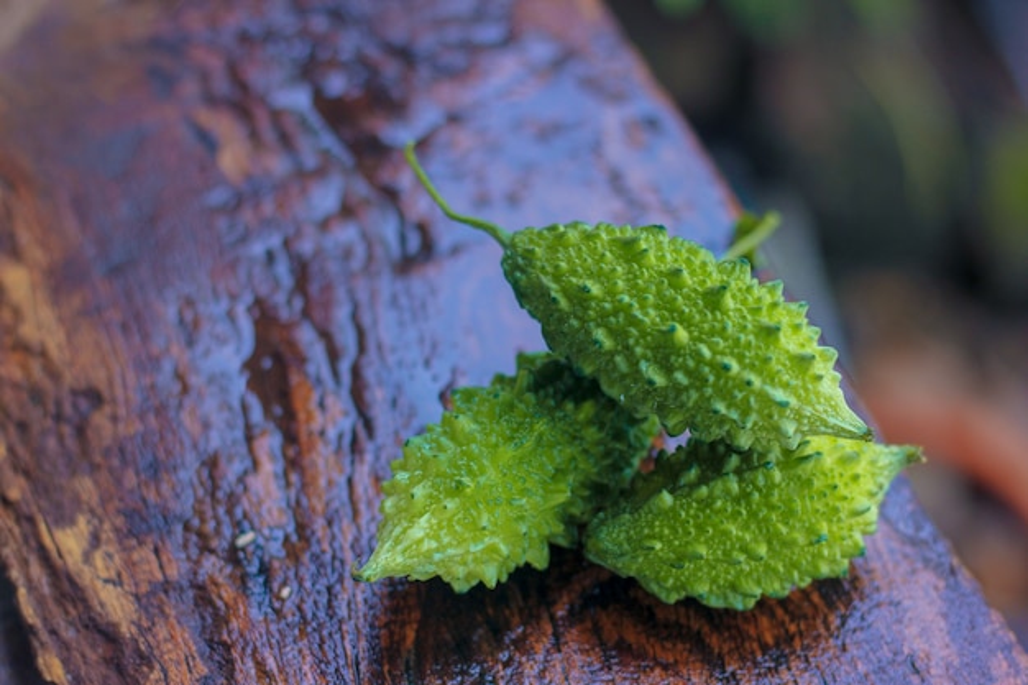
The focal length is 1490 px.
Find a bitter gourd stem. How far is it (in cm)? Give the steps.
Location: (445, 206)
Edges: (404, 156), (506, 247)
Apparent span = √((506 - 404)² + (247 - 156)²) = 137 px
Real span ≈ 2.4 cm
Distance = focal length · real span / apparent span = 1490 · 2.4 / 137 = 26.1 cm
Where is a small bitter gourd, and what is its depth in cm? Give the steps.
Location: (675, 331)
Edges: (406, 153), (869, 432)
Apparent span = √((869 - 406)² + (432 - 153)²) = 541 px
Real span ≈ 8.8 cm
Distance = focal length · real span / apparent span = 1490 · 8.8 / 541 = 24.2 cm
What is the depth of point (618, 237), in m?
0.250
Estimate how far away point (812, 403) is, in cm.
23.7
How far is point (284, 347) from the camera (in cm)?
30.0
